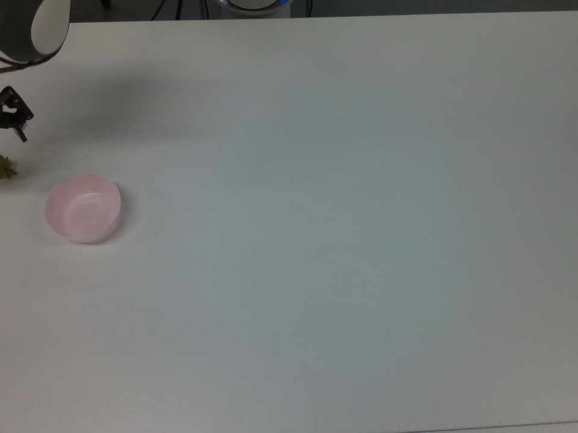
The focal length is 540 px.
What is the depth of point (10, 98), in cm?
79.4
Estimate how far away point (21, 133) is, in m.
0.859
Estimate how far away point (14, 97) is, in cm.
79.3
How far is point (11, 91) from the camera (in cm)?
79.7
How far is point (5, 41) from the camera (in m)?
0.616
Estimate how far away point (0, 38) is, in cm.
61.7
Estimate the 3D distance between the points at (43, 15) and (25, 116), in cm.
26.4
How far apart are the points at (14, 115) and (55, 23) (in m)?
0.266
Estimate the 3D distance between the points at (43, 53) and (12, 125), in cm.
23.3
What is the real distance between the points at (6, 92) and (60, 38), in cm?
20.5
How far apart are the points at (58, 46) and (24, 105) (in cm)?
20.1
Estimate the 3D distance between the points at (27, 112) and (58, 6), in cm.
25.6
